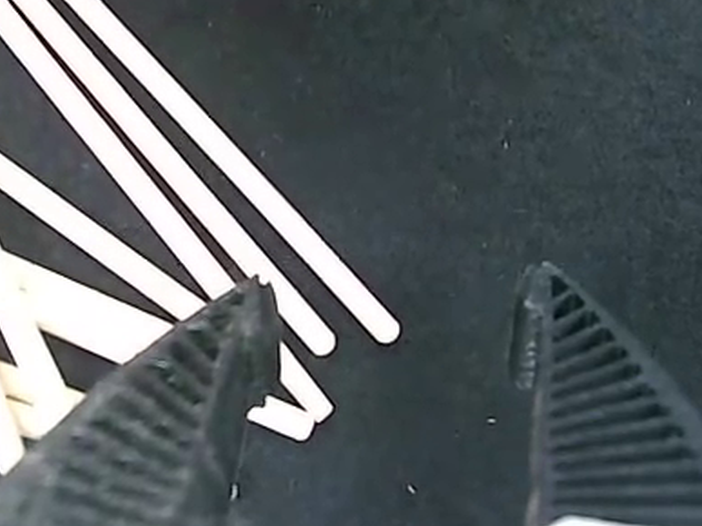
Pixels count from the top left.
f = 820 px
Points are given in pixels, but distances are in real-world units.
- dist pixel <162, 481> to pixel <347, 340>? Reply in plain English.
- Close to 9.0 cm.
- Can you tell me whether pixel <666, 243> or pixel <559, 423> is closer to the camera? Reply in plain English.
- Should be pixel <559, 423>.
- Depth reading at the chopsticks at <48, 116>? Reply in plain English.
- Its depth is about 17.8 cm.
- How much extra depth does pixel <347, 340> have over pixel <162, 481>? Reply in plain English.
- Approximately 8.7 cm.
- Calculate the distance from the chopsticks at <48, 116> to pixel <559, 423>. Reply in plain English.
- Approximately 12.9 cm.
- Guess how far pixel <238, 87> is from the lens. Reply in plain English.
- 18.6 cm.
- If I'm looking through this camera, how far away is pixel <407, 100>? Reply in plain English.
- Depth: 19.2 cm.
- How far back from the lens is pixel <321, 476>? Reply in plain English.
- The camera is 17.3 cm from pixel <321, 476>.
